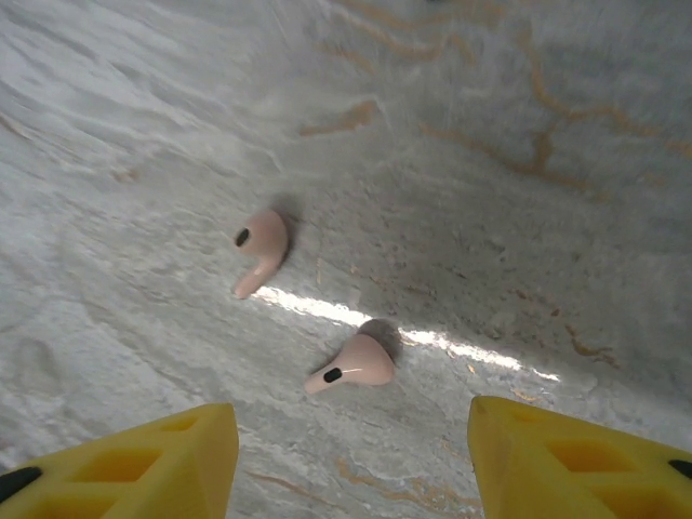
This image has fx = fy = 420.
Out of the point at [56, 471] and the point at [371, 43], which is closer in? Looks like the point at [56, 471].
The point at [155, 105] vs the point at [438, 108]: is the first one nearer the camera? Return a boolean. False
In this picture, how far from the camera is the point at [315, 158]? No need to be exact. The camera is 5 in from the point at [315, 158].
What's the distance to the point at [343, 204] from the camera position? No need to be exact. Its depth is about 5 in.
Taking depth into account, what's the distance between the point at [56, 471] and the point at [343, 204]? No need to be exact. My estimate is 3 in.
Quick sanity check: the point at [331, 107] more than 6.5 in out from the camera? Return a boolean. False
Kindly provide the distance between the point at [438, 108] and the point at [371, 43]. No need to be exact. Around 1 in, point to point.
